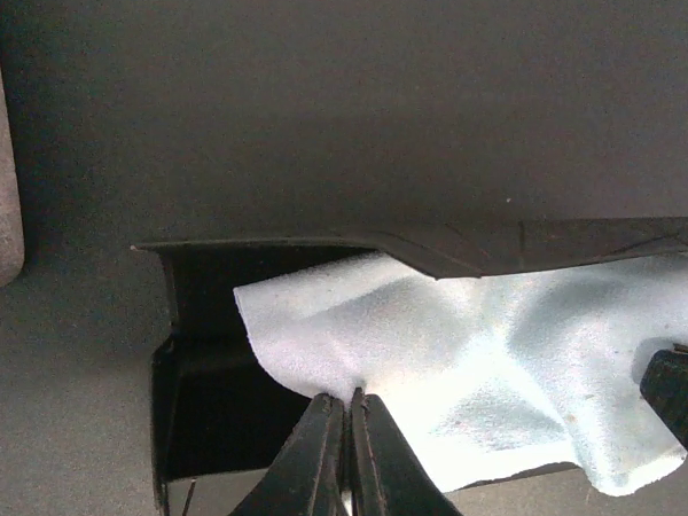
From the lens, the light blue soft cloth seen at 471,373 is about 0.12 metres away.
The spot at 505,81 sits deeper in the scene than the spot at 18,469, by 0.04 metres.
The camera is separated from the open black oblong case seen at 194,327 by 0.13 metres.
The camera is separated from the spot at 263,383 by 0.13 metres.
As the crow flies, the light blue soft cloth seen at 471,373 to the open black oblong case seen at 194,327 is 0.08 metres.
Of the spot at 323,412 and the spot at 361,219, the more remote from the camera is the spot at 361,219.
